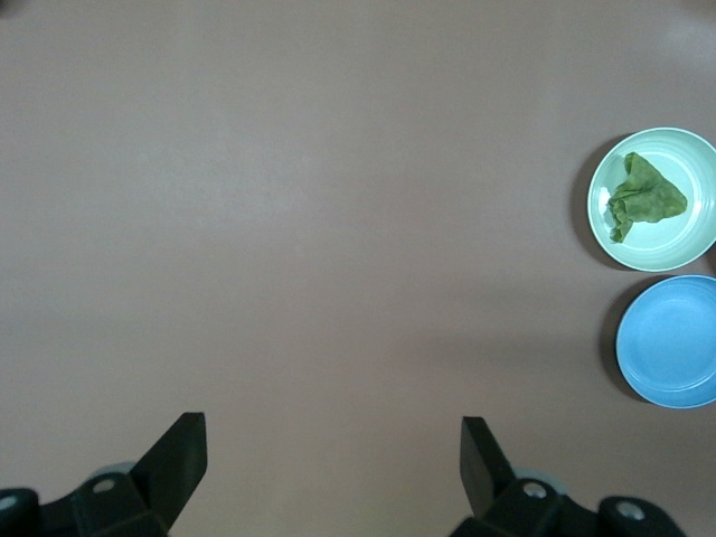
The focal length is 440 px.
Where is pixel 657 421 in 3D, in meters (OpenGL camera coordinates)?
(0.450, -0.225, -0.654)

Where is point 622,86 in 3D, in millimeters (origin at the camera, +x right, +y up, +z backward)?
(368, 264, -606)

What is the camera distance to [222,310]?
0.64m

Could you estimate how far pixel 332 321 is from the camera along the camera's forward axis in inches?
25.30

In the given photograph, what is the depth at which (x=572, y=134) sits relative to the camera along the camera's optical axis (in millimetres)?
613

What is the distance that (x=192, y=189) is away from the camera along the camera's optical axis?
625 millimetres

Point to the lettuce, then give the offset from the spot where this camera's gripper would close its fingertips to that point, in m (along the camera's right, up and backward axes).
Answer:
[640, 198], offset (0.398, 0.166, -0.433)

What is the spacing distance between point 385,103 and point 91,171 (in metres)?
0.44

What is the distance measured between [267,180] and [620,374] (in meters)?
0.60

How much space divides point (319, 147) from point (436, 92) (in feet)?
0.60

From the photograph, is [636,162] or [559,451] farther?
[559,451]

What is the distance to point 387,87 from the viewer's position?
1.996 feet

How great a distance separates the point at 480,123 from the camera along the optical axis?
61.2 centimetres

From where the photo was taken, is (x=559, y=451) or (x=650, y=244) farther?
(x=559, y=451)

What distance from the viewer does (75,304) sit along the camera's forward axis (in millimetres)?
643

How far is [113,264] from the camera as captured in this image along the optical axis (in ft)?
2.09

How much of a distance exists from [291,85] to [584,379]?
60.9cm

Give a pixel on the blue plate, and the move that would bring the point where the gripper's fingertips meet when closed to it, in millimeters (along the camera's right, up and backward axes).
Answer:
(671, 341), offset (469, -39, -471)

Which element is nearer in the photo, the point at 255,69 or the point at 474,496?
the point at 474,496
